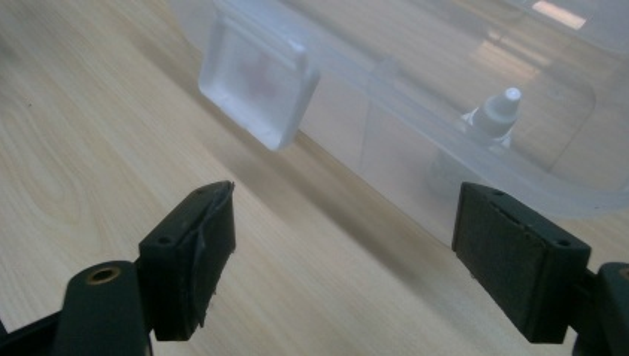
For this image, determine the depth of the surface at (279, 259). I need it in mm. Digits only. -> 198
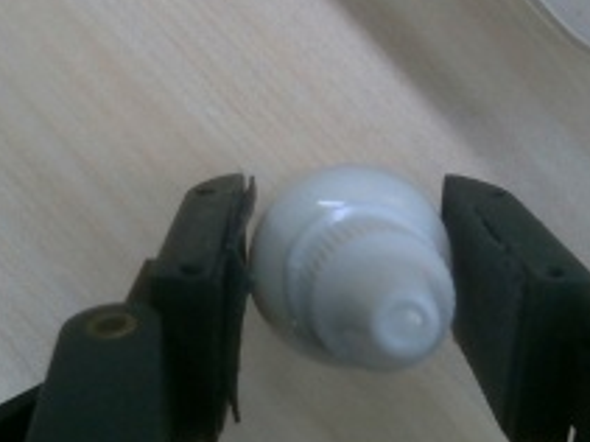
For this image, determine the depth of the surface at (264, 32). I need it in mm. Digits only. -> 136
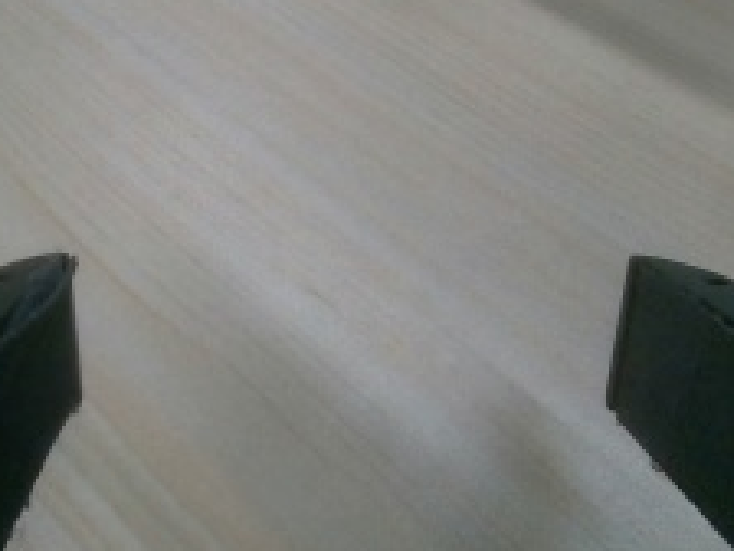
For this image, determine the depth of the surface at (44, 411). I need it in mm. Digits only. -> 79
